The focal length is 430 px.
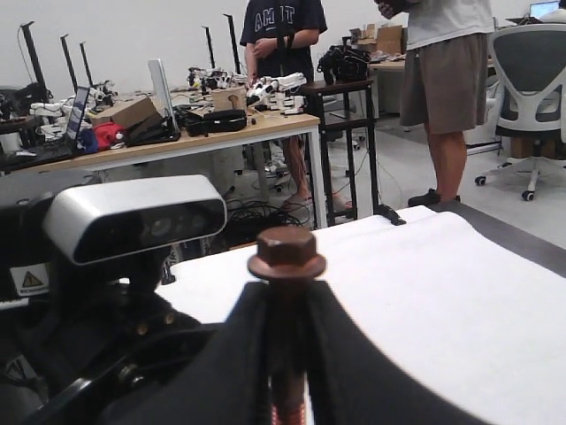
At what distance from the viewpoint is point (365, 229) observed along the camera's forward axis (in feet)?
2.512

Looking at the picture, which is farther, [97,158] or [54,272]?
[97,158]

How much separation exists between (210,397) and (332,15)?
5123 mm

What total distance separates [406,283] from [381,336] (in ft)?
0.383

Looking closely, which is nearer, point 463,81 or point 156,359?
point 156,359

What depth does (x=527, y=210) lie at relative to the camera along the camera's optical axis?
8.138 ft

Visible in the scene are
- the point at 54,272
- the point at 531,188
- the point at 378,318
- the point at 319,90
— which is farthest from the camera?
the point at 531,188

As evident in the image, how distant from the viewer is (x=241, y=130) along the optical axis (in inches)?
71.43

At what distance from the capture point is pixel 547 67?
7.759 feet

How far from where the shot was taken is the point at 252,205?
2.785 m

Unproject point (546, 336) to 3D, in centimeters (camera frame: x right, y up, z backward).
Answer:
(28.1, -15.3, -46.6)

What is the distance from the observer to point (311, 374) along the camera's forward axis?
0.102 m

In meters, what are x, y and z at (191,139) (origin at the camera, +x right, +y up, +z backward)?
(-0.374, 0.218, -1.759)

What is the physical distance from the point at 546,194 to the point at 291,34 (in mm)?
1823

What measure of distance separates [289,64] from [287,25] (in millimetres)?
223

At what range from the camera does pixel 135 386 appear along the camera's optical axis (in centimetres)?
16.2

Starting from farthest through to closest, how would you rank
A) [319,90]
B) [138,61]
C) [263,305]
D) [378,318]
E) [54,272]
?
1. [138,61]
2. [319,90]
3. [378,318]
4. [54,272]
5. [263,305]

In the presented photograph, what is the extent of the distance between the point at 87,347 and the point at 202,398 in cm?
13.7

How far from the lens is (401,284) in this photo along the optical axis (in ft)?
1.940

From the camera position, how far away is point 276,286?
102 millimetres

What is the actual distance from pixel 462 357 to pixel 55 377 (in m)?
0.399

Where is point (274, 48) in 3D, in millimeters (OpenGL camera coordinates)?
(-54, 884, -2649)

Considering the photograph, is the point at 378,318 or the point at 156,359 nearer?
the point at 156,359
